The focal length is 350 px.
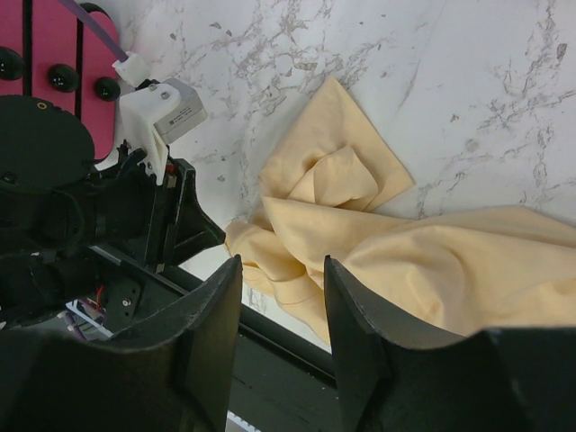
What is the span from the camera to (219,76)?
1.404 feet

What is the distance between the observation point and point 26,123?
181 millimetres

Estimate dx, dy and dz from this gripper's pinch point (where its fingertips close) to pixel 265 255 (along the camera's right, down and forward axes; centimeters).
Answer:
(-2.1, 2.0, 22.7)

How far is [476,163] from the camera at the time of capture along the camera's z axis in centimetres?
34.9

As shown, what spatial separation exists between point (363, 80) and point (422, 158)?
0.342ft

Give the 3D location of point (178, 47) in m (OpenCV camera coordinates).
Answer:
(-0.136, -0.214, 0.441)

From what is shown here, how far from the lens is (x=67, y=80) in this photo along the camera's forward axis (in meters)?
0.39

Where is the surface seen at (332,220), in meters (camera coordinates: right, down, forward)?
(0.046, 0.003, 0.355)

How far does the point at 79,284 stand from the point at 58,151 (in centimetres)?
37.0

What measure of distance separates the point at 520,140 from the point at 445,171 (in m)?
0.07

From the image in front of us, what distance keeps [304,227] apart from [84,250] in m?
0.37

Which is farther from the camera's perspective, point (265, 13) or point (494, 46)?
point (265, 13)

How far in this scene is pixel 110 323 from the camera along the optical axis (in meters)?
0.53

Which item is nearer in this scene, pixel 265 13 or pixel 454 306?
pixel 454 306

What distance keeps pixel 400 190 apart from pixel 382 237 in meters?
0.08

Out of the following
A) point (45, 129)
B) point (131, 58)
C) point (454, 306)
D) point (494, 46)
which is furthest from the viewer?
point (494, 46)

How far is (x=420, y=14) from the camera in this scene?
34.8 centimetres

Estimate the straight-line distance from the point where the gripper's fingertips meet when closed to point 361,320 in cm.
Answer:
6.9

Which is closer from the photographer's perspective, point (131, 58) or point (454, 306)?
point (131, 58)

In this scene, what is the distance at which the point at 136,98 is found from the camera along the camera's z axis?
0.829 feet

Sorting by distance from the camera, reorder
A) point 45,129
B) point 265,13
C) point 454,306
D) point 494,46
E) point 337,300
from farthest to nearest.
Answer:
point 265,13, point 494,46, point 454,306, point 45,129, point 337,300

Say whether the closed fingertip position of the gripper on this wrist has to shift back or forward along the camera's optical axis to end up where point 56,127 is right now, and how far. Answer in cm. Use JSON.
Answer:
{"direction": "forward", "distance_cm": 4.2}

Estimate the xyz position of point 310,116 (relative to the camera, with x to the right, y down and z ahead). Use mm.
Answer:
(25, -104, 364)

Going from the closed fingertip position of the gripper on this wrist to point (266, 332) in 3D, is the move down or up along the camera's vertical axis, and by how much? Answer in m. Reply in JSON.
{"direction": "down", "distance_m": 0.130}

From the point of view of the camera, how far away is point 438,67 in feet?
1.14

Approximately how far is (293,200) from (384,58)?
17.6cm

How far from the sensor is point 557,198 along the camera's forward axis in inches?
12.99
